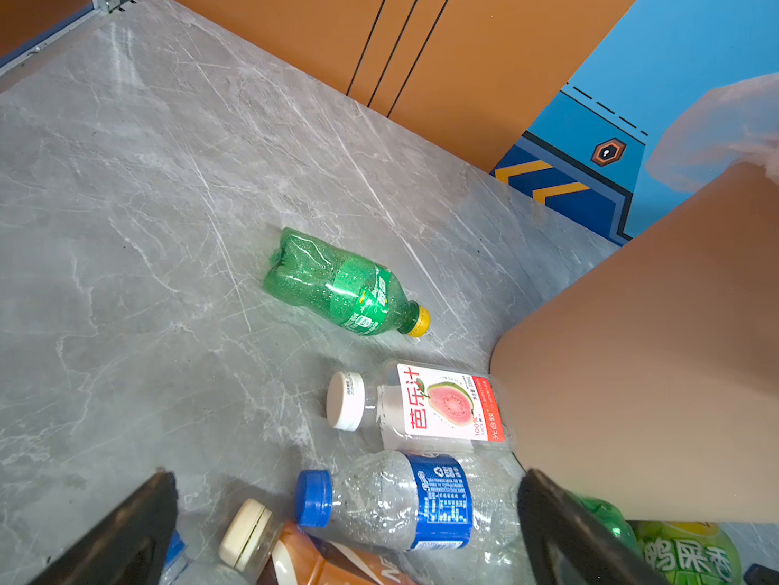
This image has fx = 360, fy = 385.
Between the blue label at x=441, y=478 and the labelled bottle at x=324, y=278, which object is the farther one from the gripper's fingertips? the labelled bottle
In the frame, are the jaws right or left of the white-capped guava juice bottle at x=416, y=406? left
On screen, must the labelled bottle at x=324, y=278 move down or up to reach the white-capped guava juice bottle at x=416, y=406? down
